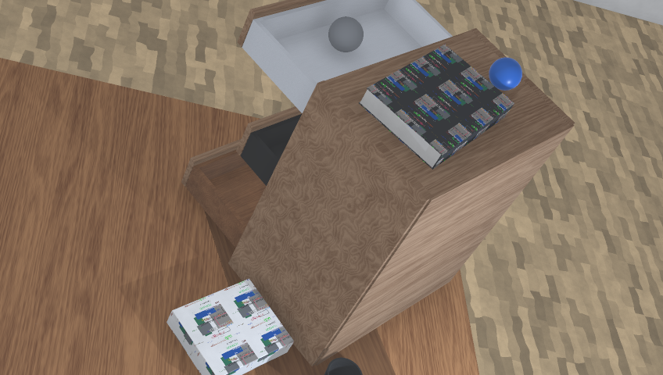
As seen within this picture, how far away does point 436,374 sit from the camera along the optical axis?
1.787m

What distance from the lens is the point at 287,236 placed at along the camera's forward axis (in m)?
1.618

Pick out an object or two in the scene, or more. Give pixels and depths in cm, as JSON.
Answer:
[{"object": "book", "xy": [436, 105], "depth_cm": 146.1}, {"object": "ball", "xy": [505, 73], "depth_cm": 157.3}]

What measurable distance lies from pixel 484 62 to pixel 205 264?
2.093ft

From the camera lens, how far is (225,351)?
1.595 meters

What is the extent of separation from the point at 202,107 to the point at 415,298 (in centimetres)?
62.5

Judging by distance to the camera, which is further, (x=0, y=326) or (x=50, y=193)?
(x=50, y=193)

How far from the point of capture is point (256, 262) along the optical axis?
170.9 centimetres

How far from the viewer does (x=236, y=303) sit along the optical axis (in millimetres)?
1670

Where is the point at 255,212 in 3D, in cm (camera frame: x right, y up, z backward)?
(-13.6, -4.4, -166.1)

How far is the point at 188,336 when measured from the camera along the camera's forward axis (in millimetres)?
1591

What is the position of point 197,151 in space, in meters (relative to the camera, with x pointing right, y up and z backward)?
(-0.280, 0.076, -1.936)

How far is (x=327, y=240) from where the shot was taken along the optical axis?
1545 millimetres

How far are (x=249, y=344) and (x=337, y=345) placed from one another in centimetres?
16.8

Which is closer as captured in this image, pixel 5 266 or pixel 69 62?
pixel 5 266

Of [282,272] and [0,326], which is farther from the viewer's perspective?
[282,272]

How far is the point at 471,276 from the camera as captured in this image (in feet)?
10.737
